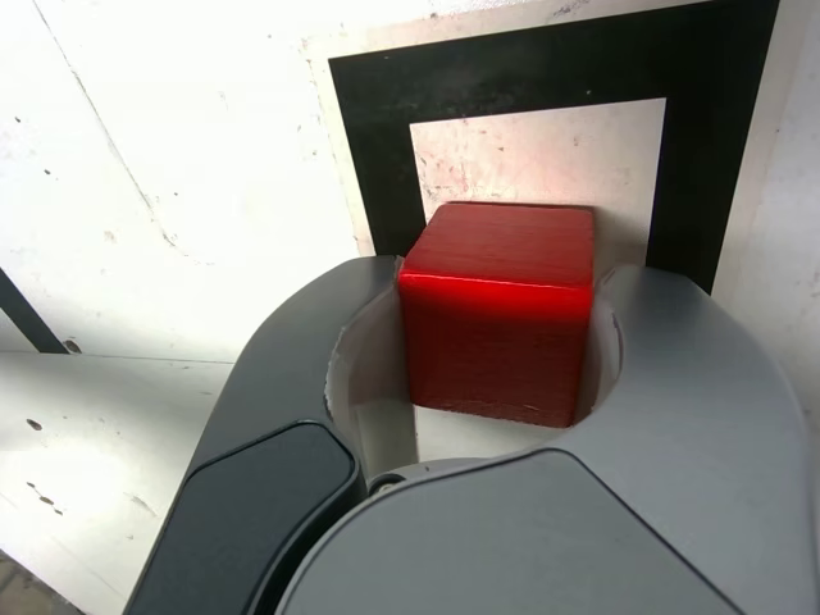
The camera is 12.8 cm above the table.
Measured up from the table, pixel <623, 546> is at 9.9 cm.
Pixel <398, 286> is 4.4 cm above the table.
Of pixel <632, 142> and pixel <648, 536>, pixel <632, 142> is lower.
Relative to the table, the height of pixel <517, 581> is 10.5 cm.
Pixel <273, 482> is 9.7 cm above the table.
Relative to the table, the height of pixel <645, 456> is 8.7 cm.
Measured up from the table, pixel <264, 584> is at 10.9 cm.
